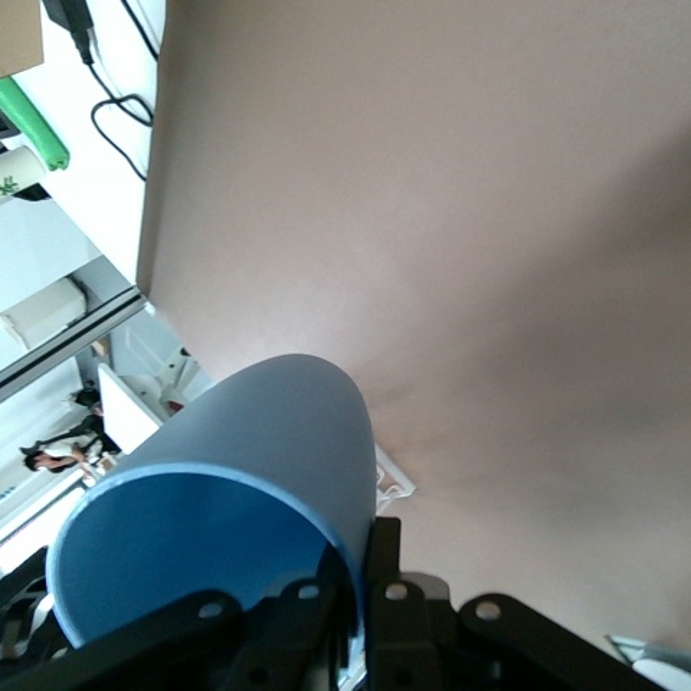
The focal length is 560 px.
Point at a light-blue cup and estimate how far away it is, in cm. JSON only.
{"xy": [232, 503], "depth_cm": 19.9}
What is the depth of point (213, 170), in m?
0.681
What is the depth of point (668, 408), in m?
0.458
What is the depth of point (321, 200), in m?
0.582
